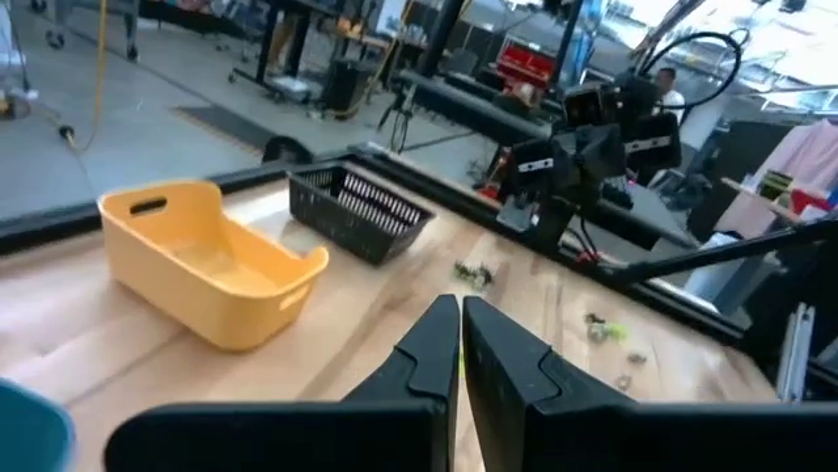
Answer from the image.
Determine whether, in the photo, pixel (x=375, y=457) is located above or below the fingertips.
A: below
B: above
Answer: A
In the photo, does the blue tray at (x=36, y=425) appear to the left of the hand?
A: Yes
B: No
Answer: A
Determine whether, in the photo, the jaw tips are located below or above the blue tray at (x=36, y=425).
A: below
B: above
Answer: B
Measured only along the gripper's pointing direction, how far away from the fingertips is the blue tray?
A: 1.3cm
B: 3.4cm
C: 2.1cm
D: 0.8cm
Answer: B
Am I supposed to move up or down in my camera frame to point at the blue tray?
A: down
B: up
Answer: A
